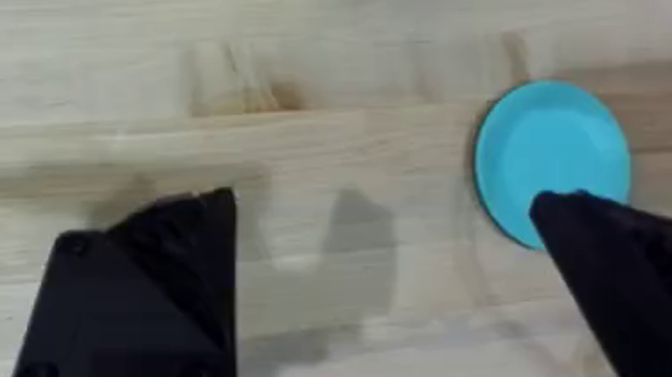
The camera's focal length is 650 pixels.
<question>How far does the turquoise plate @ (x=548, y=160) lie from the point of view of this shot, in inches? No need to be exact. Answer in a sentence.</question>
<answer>The turquoise plate @ (x=548, y=160) has a depth from the camera of 18 inches.</answer>
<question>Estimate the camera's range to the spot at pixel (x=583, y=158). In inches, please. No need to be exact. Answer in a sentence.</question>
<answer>The spot at pixel (x=583, y=158) is at a depth of 19 inches.</answer>
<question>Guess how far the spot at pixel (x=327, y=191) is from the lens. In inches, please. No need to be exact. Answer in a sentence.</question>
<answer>From the lens, the spot at pixel (x=327, y=191) is about 17 inches away.</answer>
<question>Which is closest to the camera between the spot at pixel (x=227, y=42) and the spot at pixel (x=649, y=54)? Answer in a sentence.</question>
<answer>Out of the spot at pixel (x=227, y=42) and the spot at pixel (x=649, y=54), closest to the camera is the spot at pixel (x=227, y=42).</answer>
